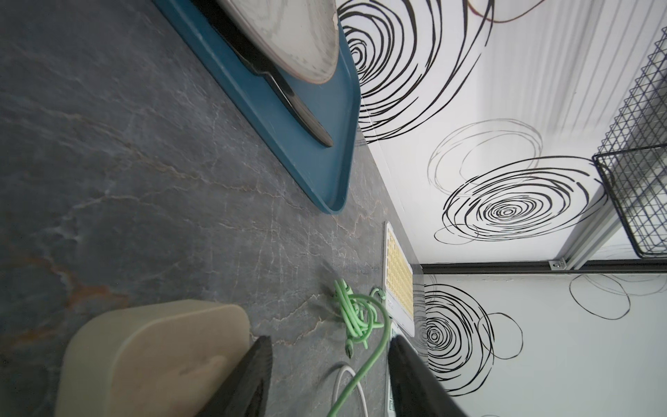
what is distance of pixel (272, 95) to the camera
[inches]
~6.6 inches
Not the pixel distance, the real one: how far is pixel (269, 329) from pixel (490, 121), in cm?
~43.3 centimeters
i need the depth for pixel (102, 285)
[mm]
~78 millimeters
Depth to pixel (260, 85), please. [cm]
~15.6 centimeters
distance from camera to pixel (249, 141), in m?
~0.145 meters
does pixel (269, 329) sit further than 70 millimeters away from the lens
yes
